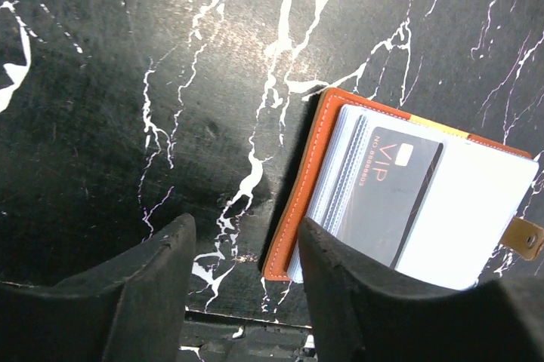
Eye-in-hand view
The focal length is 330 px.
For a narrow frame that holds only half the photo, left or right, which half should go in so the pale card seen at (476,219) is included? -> right
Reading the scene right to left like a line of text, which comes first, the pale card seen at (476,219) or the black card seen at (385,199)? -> the pale card
